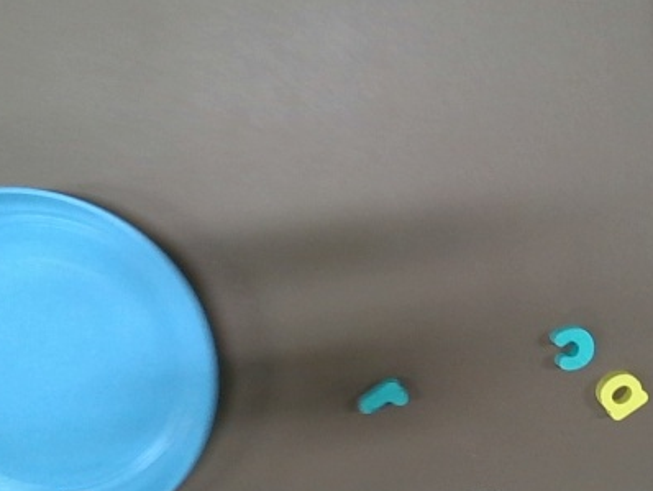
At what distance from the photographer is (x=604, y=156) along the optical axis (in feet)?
1.14

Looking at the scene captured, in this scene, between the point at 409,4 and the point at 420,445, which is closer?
the point at 409,4

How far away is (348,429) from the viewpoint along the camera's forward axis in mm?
366

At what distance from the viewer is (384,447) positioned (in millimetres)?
368

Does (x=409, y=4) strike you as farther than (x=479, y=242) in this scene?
No

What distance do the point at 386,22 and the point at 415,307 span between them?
0.502 feet

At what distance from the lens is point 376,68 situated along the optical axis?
13.16 inches

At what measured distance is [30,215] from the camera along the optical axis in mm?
326

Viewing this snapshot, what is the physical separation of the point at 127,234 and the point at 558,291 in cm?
23.6

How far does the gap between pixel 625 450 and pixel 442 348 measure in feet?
0.43

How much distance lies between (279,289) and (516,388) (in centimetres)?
14.8

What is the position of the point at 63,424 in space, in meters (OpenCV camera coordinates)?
(-0.148, 0.100, 0.351)

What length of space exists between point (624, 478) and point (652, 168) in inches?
7.28

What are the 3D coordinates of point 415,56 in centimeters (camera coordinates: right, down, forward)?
(4.6, -9.8, 33.4)

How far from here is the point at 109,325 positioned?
0.34m

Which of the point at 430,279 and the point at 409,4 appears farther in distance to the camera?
the point at 430,279

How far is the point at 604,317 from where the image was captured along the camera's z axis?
0.36m

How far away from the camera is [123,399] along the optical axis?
35.0 cm

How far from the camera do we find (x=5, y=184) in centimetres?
33.7

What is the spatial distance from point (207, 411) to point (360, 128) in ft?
0.56

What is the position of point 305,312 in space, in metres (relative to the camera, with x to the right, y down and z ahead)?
(-0.011, 0.038, 0.354)
